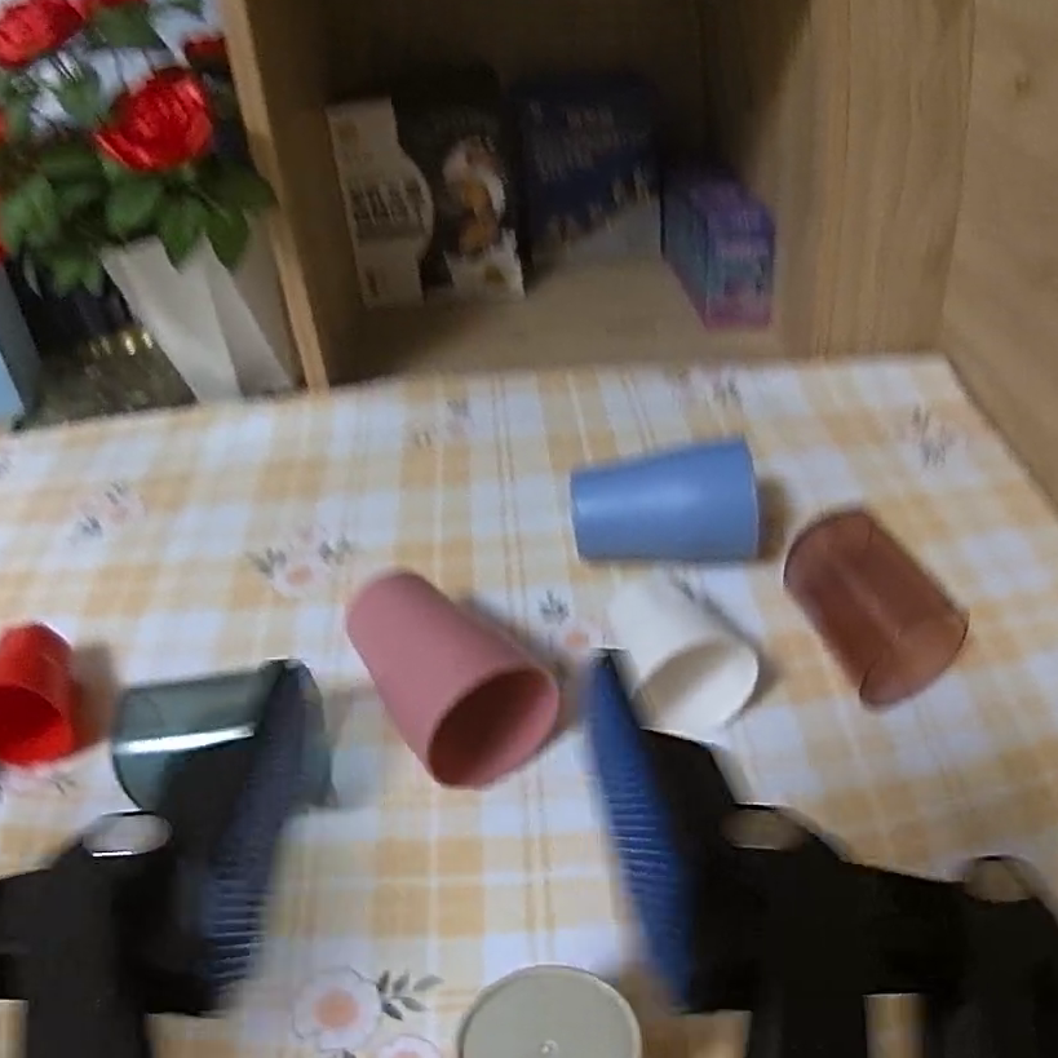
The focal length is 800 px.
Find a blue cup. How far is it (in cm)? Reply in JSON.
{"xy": [672, 505], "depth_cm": 42.9}
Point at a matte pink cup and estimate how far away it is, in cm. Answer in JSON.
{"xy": [414, 634], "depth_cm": 36.7}
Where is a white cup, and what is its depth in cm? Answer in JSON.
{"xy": [694, 669], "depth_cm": 37.5}
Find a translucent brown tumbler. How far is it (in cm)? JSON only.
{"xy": [880, 611], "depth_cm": 34.1}
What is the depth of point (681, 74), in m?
0.78
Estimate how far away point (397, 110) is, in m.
0.71
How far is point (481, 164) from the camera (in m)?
0.74
